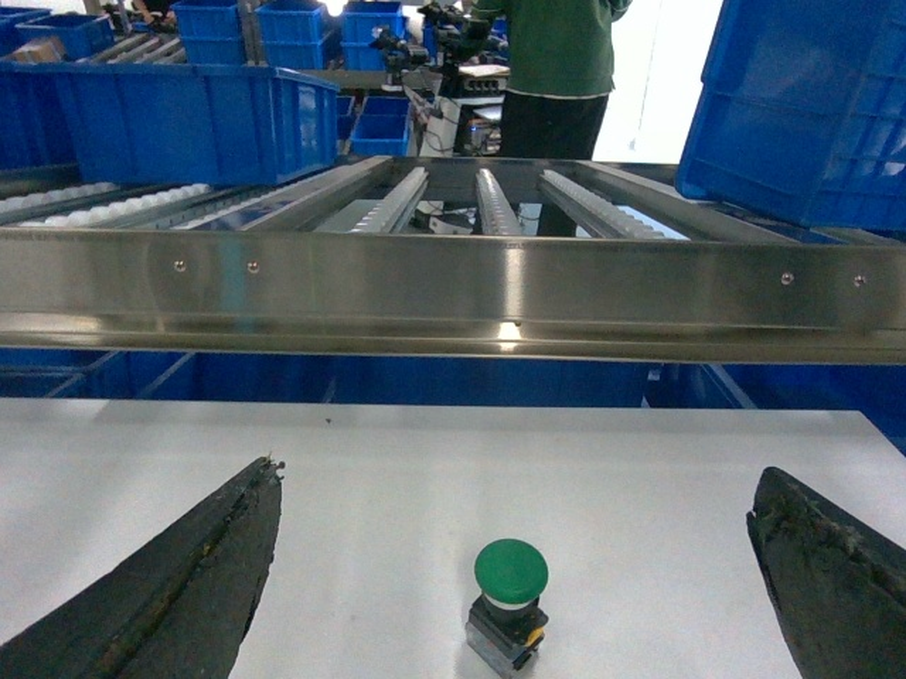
Which sits further from the lens, the green button near (511, 569) or the blue bin near (152, 123)?

The blue bin.

Exceeds 50 mm in width: the green button near (511, 569)?

No.

what's the real distance the blue bin near (152, 123) to the green button near (511, 569)

About 882 mm.

